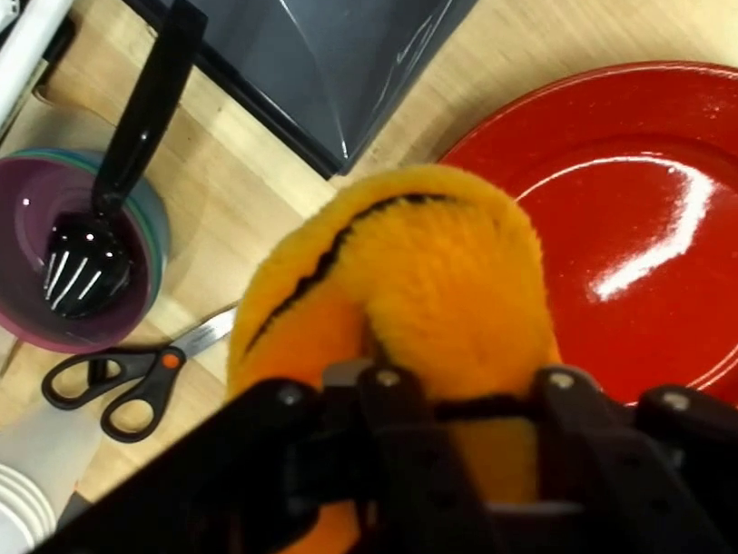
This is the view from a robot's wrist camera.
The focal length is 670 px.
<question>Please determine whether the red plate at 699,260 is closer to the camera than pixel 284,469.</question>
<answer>No.</answer>
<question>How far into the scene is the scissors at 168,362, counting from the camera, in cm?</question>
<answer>Roughly 43.8 cm.</answer>
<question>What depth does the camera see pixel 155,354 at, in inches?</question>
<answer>Looks like 17.2 in.</answer>
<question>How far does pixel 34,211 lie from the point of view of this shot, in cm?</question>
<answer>Its depth is about 39.3 cm.</answer>
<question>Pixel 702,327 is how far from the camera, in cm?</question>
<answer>It's roughly 39.5 cm from the lens.</answer>
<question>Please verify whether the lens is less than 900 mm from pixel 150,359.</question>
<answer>Yes.</answer>
